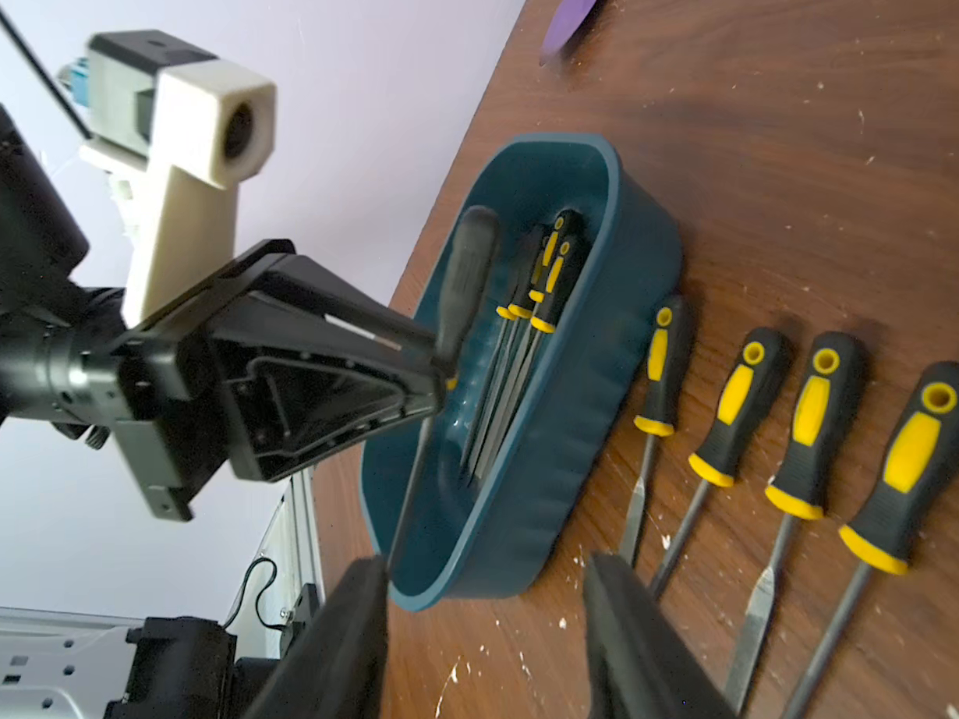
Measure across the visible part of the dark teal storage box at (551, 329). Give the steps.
True size ≈ 21.4 cm
Opposite edges: (425, 609), (624, 171)
Size in pixels = √((624 − 425)² + (609 − 171)²) = 481 px
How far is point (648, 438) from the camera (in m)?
0.251
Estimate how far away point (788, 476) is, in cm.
18.6
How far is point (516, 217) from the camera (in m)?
0.392
